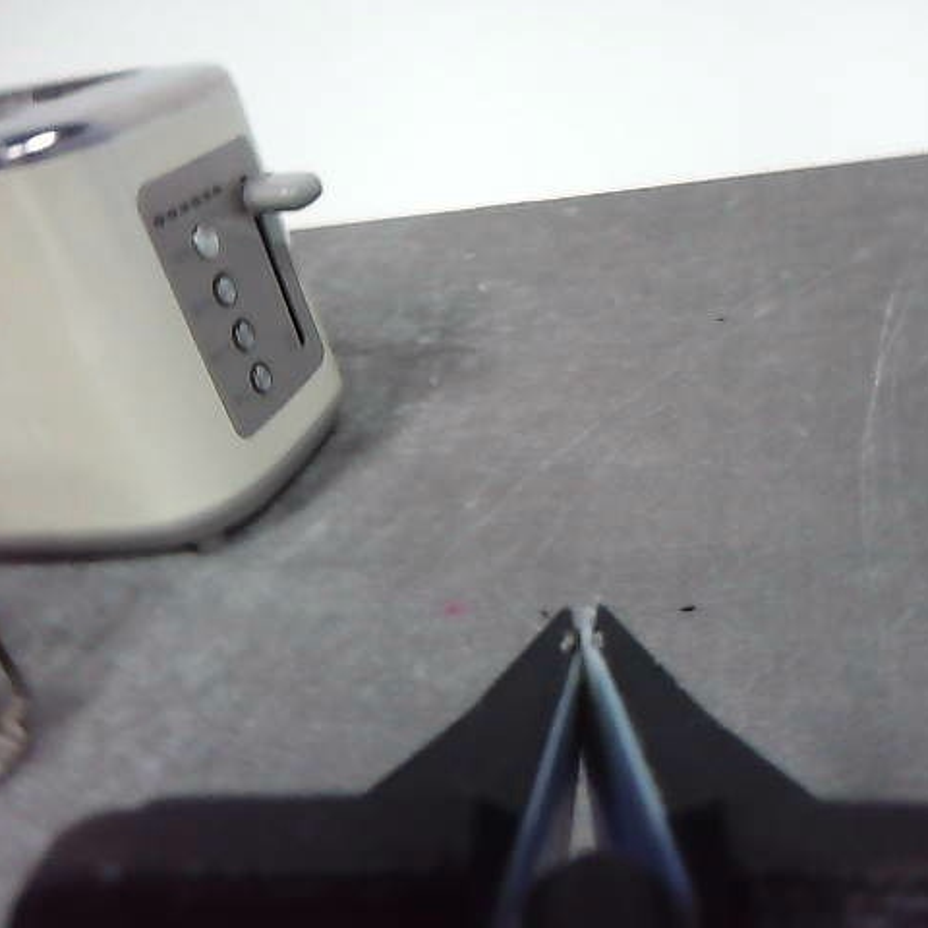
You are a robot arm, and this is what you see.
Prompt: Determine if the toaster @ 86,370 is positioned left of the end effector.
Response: Yes

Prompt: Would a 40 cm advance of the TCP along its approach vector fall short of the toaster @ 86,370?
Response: No

